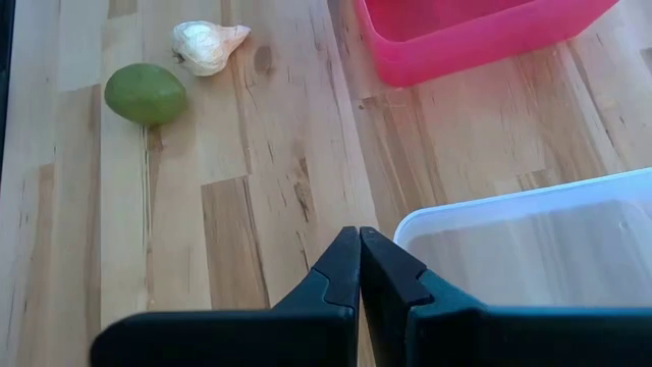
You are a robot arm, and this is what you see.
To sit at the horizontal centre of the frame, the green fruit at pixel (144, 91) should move right.
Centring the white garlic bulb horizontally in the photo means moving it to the right.
